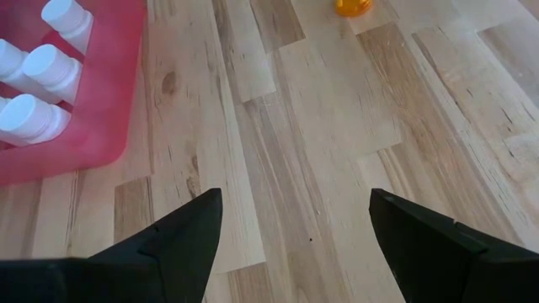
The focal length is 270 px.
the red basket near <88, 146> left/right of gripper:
Left
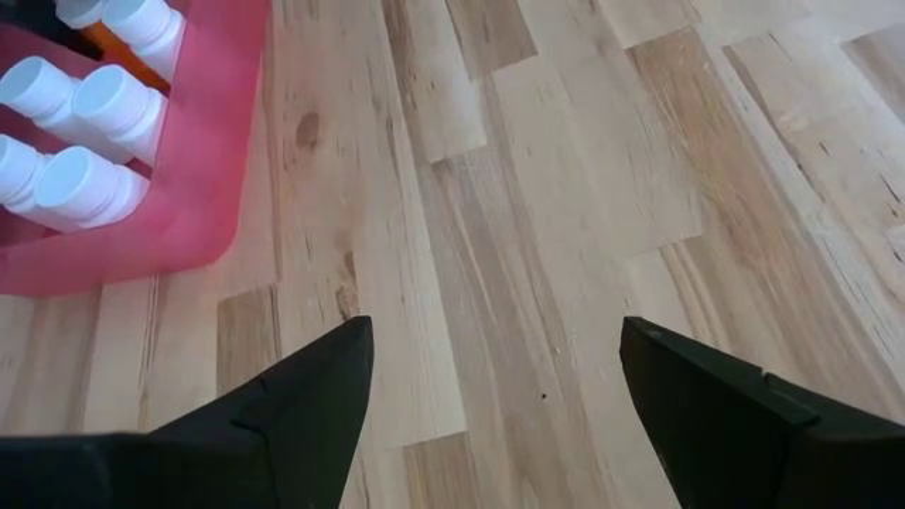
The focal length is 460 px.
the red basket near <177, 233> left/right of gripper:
Left
